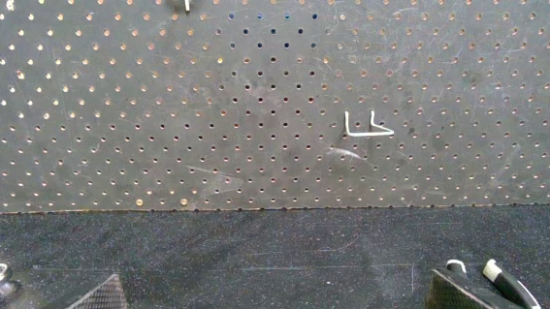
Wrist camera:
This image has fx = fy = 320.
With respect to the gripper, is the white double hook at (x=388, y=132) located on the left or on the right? right
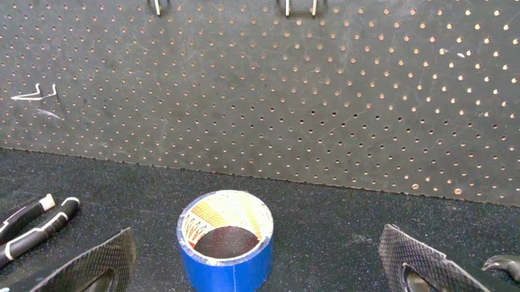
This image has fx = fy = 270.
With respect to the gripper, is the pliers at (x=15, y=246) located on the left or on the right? left
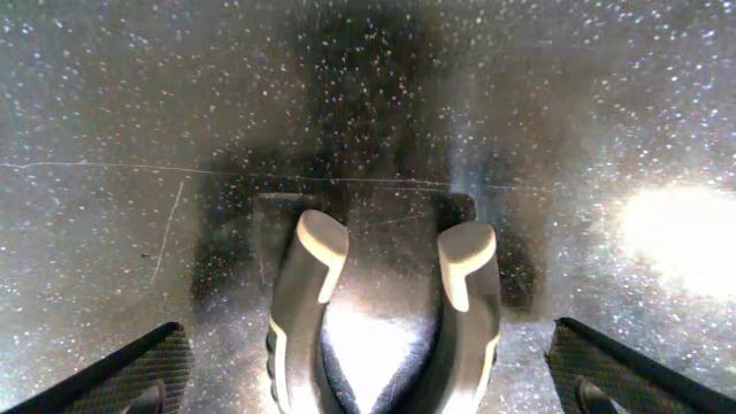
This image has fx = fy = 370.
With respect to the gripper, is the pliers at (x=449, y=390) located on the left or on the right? right
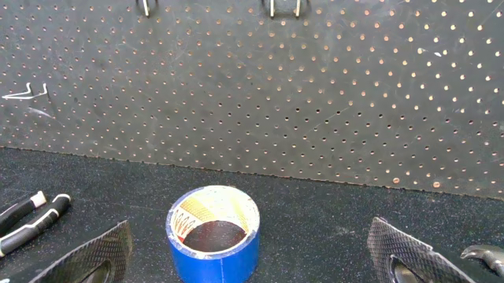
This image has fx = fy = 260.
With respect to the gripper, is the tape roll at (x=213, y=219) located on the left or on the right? left
